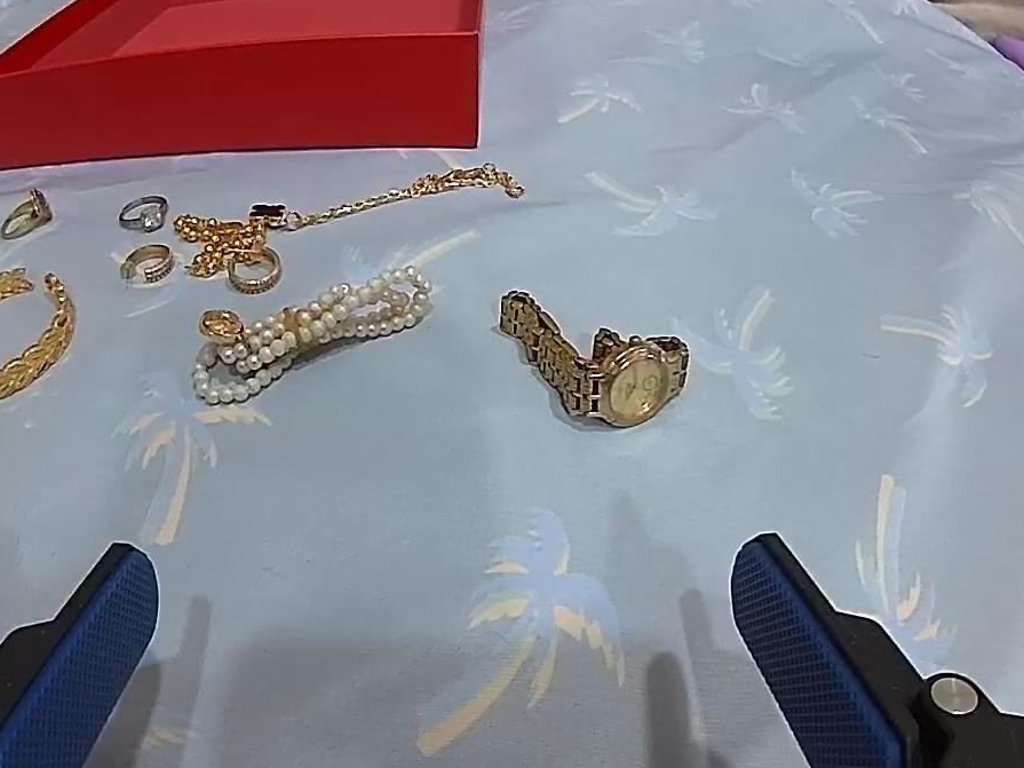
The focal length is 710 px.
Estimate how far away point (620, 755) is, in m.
0.116
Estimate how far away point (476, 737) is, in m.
0.120
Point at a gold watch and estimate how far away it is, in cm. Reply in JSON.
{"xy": [625, 381], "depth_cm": 17.0}
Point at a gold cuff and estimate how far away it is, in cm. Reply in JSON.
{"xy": [15, 375], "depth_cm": 18.6}
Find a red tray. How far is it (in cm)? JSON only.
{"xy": [301, 9], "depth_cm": 41.8}
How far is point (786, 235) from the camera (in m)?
0.236
